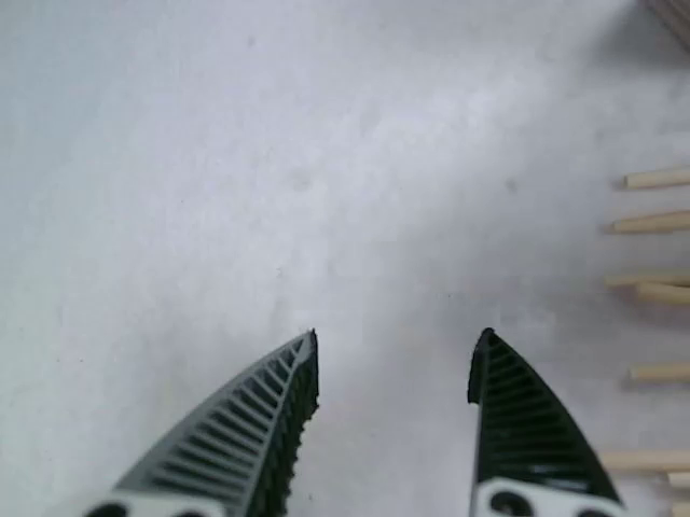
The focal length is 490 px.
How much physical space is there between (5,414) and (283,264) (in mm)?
143

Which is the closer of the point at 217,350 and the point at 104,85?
the point at 217,350

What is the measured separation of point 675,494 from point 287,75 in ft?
0.65

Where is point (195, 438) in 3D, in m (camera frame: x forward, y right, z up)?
(0.090, -0.027, -0.033)

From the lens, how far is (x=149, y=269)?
20.5 centimetres

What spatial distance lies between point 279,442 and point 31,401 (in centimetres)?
16.7

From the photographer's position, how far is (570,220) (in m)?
0.15

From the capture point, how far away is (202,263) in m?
0.20

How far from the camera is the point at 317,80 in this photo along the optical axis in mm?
203

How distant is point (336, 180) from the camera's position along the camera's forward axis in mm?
185

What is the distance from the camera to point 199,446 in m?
0.09

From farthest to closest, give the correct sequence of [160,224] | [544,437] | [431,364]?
[160,224] > [431,364] > [544,437]

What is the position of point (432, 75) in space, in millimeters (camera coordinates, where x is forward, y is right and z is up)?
(183, 33, 69)

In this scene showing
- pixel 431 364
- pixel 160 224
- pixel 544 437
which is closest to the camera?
pixel 544 437

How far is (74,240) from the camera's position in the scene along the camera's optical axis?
22.6cm

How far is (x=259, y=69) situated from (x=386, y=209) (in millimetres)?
95

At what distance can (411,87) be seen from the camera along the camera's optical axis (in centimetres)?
18.5

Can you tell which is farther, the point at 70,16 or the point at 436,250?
the point at 70,16

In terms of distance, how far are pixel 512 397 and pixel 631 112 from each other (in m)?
0.11

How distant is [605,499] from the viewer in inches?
2.96

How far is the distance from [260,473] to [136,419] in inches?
4.86

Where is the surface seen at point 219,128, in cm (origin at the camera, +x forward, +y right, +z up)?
(21.4, -5.5, 5.8)

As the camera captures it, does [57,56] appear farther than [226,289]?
Yes
